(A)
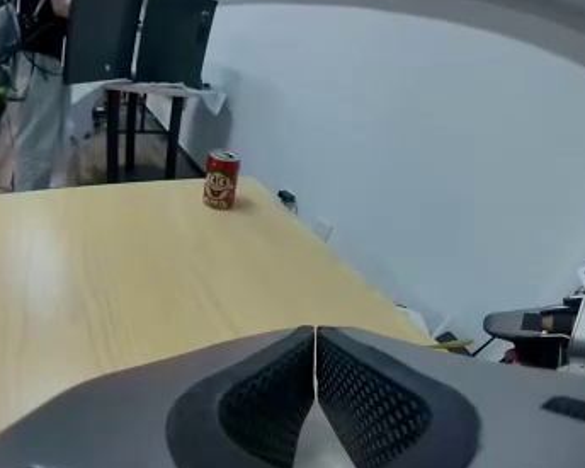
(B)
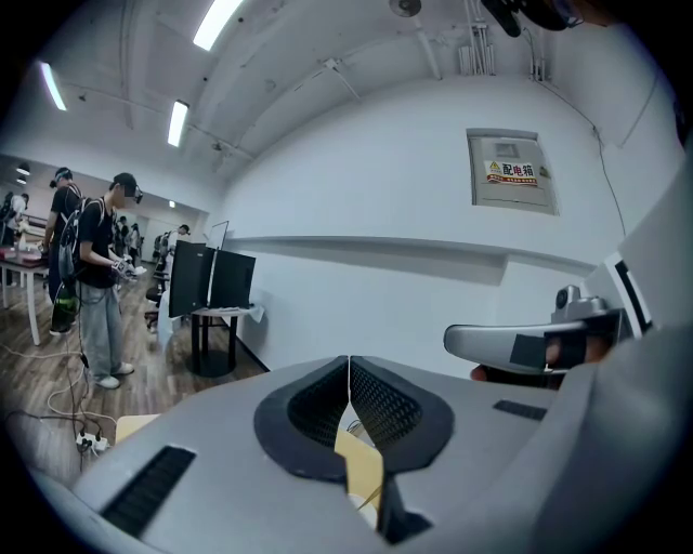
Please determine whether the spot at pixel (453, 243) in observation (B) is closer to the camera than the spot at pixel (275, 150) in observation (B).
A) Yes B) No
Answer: A
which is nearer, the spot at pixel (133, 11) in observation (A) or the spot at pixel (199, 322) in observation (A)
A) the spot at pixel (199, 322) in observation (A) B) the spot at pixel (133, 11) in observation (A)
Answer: A
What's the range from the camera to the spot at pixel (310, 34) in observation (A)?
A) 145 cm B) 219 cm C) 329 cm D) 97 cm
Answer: D
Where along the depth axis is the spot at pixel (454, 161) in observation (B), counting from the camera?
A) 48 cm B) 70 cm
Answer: B
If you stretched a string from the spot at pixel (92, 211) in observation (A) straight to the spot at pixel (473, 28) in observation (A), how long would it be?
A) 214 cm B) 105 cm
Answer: B
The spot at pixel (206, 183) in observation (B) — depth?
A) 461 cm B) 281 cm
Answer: B
